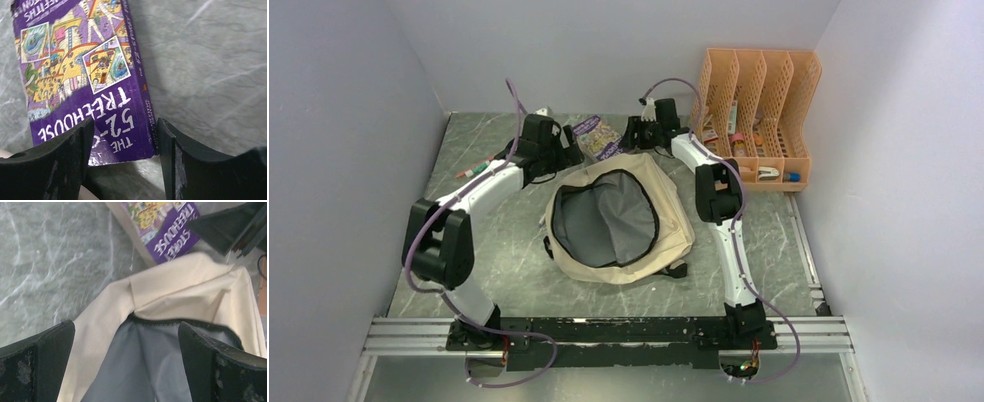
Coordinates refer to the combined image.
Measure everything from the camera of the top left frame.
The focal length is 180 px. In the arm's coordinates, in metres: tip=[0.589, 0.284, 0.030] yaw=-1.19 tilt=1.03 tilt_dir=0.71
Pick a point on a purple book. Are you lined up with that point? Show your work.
Purple book: at (77, 70)
Going straight down, the gripper lands at: (125, 121)
Offset right in the picture ≈ -0.045 m
Offset up in the picture ≈ 0.046 m
Picture right, in the arm's axes = (cos(yaw), sin(yaw)) = (cos(-1.19), sin(-1.19)) = (0.372, -0.928)
Picture up, in the arm's axes = (-sin(yaw), cos(yaw)) = (0.928, 0.372)
Move = offset right × picture right + offset up × picture up = -0.045 × (0.372, -0.928) + 0.046 × (0.928, 0.372) = (0.026, 0.059) m
Goal = tip + move = (0.589, 0.284) + (0.026, 0.059) = (0.615, 0.343) m
Distance to move = √(0.026² + 0.059²) = 0.064 m
Lined up (within 0.02 m)? 0.064 ≥ 0.02, so no
